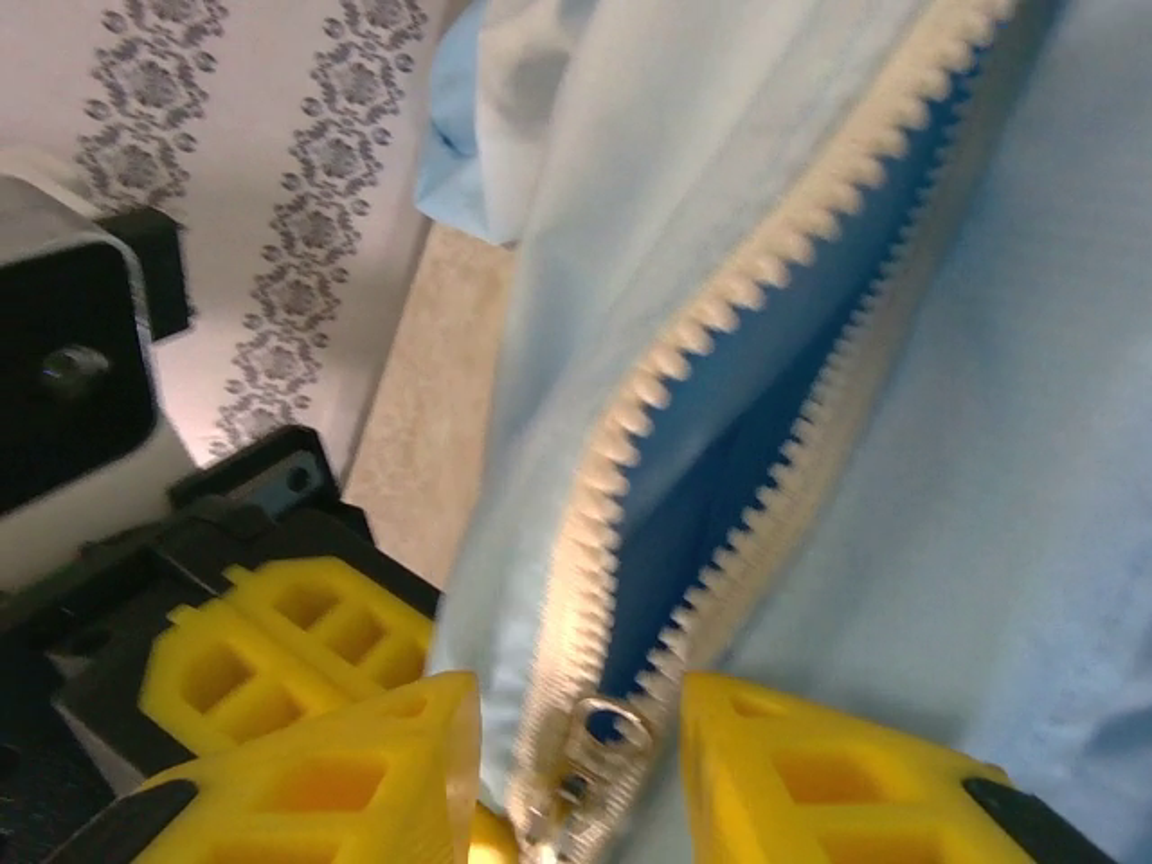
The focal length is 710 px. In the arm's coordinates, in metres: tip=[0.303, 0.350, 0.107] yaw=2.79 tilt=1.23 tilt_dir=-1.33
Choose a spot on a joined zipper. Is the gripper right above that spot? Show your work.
Joined zipper: at (578, 819)
Going straight down, the gripper lands at: (971, 727)
Offset right in the image ~ -0.009 m
Offset up in the image ~ -0.014 m
Image right, in the arm's axes = (cos(yaw), sin(yaw)) = (cos(2.79), sin(2.79)) = (-0.939, 0.344)
Image up, in the arm's axes = (-sin(yaw), cos(yaw)) = (-0.344, -0.939)
Move = offset right * image right + offset up * image up = -0.009 * (-0.939, 0.344) + (-0.014) * (-0.344, -0.939) = (0.013, 0.010) m
Goal = tip + move = (0.303, 0.350) + (0.013, 0.010) = (0.316, 0.360) m
Length of the move = sqrt(0.013**2 + 0.010**2) = 0.016 m
Lined up (within 0.02 m)? 0.016 < 0.02, so yes
